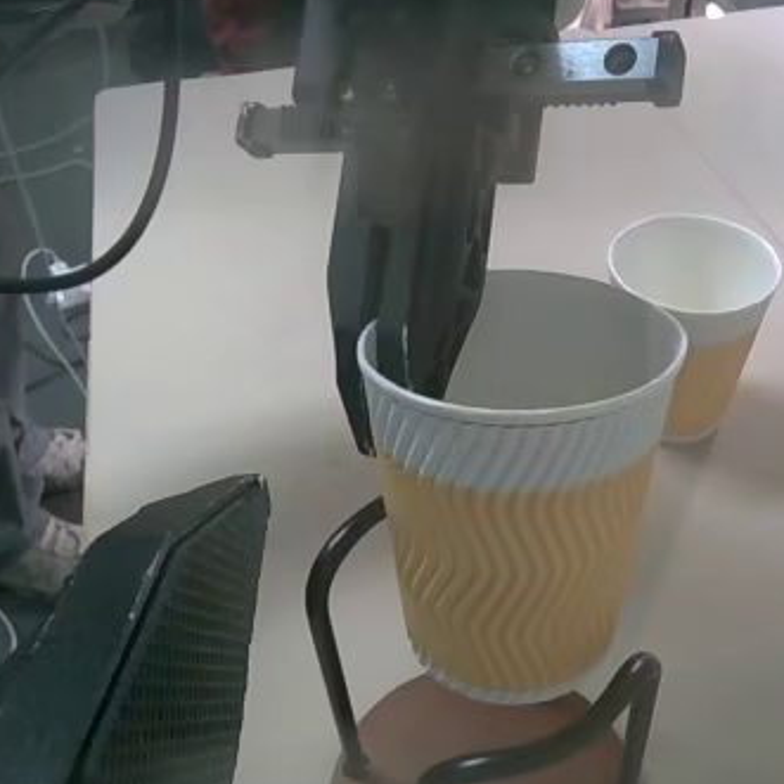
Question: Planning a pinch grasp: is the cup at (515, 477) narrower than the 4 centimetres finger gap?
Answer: nope

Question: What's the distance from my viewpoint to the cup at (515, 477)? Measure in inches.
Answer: Around 7.2 inches.

